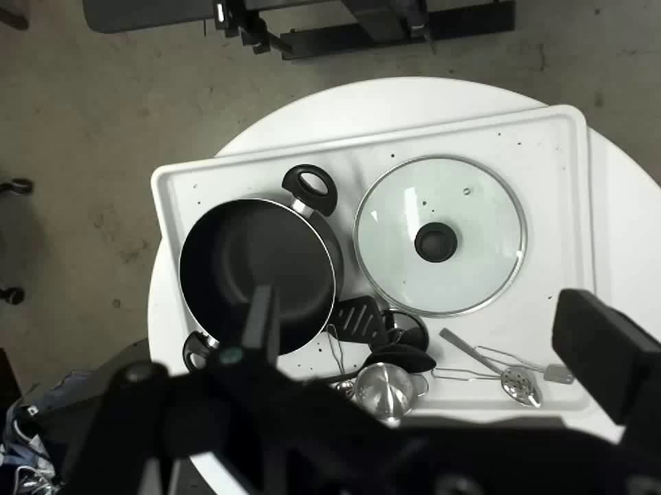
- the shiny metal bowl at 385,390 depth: 754 millimetres
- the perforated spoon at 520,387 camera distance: 771 millimetres
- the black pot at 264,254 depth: 845 millimetres
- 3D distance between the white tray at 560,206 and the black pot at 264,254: 455 millimetres
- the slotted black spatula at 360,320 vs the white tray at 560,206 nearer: the white tray
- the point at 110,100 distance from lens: 1649 millimetres
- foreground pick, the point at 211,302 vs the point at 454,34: the point at 211,302
